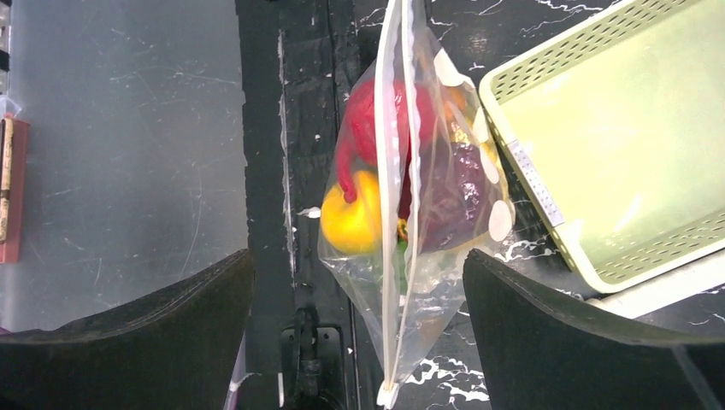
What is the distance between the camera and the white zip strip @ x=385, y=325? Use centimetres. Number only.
22.1
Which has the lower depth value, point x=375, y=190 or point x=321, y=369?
point x=375, y=190
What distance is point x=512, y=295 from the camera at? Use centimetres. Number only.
10.0
